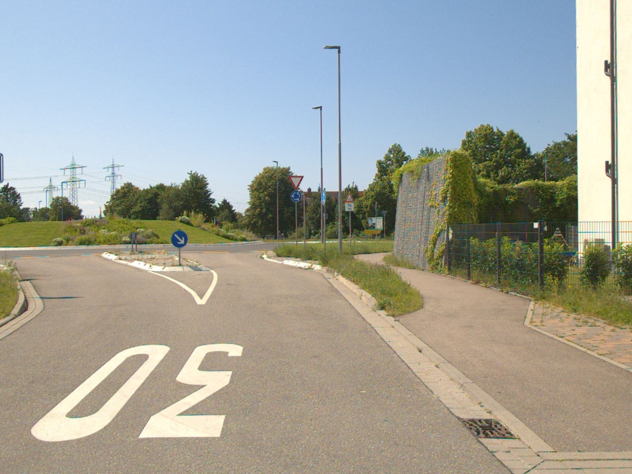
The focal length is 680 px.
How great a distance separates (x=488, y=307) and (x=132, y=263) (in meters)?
17.9

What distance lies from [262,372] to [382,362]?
146 cm

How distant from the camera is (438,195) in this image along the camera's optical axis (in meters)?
23.1

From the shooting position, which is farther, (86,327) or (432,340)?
(86,327)

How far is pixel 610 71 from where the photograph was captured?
1972 cm

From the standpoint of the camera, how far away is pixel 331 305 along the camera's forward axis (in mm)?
13524

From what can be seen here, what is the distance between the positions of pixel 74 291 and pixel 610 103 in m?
15.6

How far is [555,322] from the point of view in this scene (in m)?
10.6

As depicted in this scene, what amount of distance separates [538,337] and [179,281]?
458 inches

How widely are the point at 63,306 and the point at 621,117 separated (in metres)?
15.3

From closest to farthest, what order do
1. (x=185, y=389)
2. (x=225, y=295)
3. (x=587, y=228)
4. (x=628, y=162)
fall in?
(x=185, y=389) → (x=225, y=295) → (x=628, y=162) → (x=587, y=228)

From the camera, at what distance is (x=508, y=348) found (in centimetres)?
861

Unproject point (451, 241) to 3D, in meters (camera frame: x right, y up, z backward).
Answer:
(4.11, -0.14, -20.72)

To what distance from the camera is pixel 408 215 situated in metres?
27.7

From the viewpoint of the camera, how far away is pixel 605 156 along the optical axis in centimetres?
2015

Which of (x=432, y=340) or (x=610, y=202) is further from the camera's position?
(x=610, y=202)

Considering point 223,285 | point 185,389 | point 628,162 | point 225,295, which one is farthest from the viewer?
point 628,162

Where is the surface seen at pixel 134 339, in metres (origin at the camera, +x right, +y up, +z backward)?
(-2.54, -1.37, -9.60)

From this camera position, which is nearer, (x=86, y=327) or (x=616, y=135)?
(x=86, y=327)

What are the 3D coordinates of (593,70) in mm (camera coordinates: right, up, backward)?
(8493, 4847, -20805)

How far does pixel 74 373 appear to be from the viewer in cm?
752

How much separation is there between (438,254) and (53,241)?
30419 mm

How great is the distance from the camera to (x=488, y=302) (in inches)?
522
